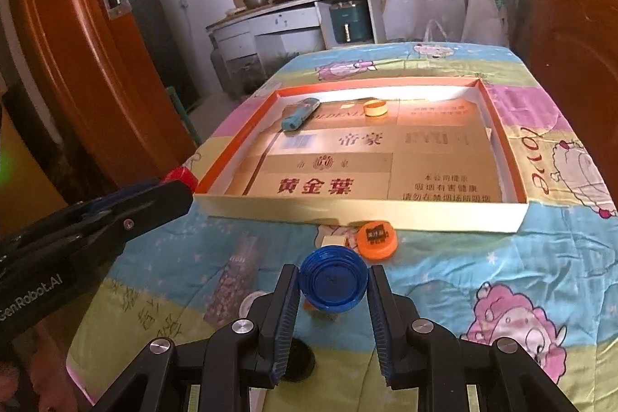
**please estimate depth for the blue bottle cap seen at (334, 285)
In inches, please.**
Somewhere near 5 inches.

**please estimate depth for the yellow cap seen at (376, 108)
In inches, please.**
Somewhere near 13 inches.

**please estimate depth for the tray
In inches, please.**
Somewhere near 9 inches.

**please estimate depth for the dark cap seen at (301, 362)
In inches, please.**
Somewhere near 6 inches.

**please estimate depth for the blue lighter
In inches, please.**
Somewhere near 14 inches.

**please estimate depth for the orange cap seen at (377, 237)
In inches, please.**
Somewhere near 8 inches.

